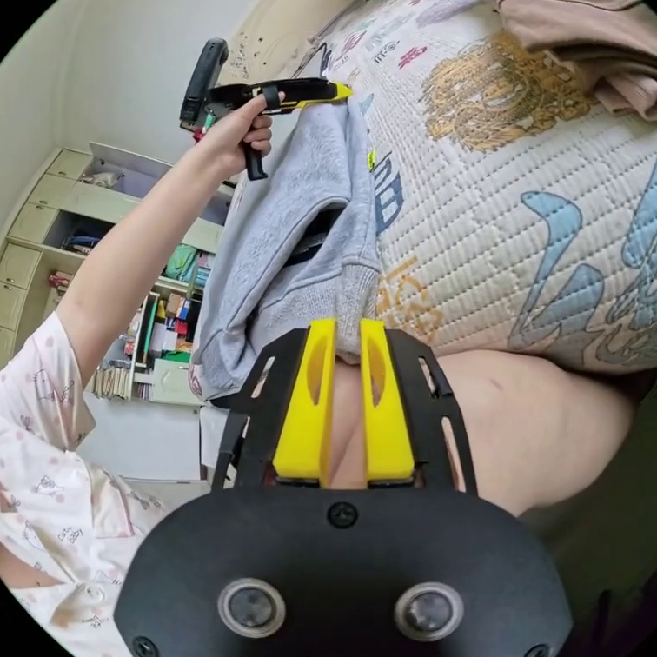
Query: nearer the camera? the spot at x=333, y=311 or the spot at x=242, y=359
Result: The spot at x=333, y=311 is closer to the camera.
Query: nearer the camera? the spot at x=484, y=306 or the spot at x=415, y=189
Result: The spot at x=484, y=306 is closer to the camera.
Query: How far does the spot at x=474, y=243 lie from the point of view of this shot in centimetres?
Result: Approximately 16 centimeters.
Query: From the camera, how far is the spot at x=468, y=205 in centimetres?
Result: Depth: 16 centimeters.
